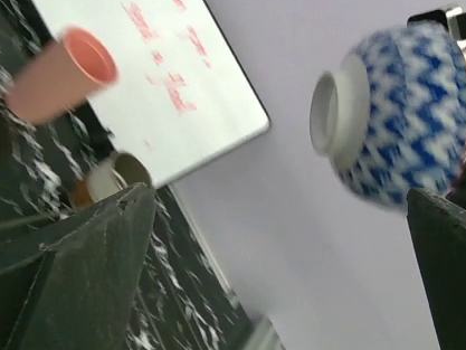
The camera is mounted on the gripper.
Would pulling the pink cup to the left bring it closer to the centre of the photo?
no
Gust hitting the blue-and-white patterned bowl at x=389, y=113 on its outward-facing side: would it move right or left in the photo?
left
